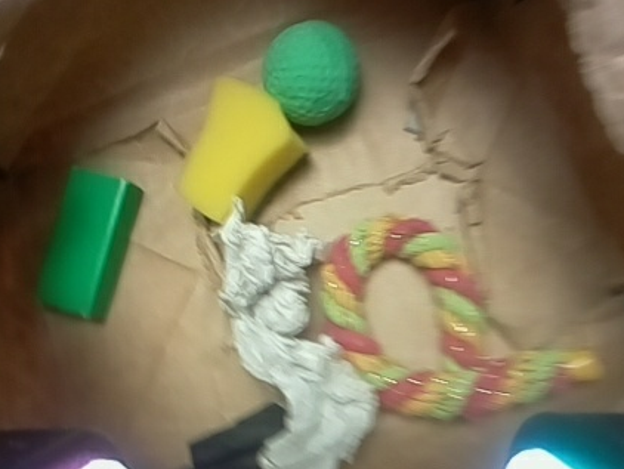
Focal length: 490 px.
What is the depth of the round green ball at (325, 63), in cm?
19.8
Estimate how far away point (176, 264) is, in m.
0.216
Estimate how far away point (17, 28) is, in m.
0.160
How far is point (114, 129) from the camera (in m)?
0.221
